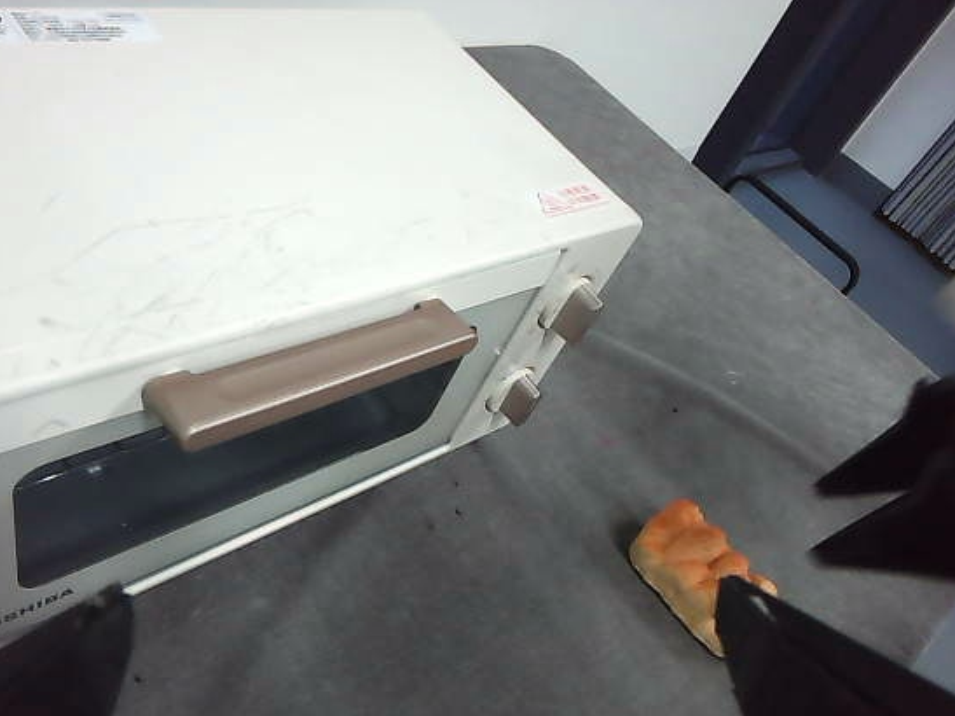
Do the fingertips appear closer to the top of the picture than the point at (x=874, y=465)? no
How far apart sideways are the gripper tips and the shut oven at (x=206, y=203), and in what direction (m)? 0.086 to the left
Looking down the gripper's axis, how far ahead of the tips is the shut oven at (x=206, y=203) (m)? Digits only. 0.211
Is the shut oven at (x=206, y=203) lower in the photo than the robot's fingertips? no
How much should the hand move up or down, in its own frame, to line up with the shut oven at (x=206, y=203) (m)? 0.039 up
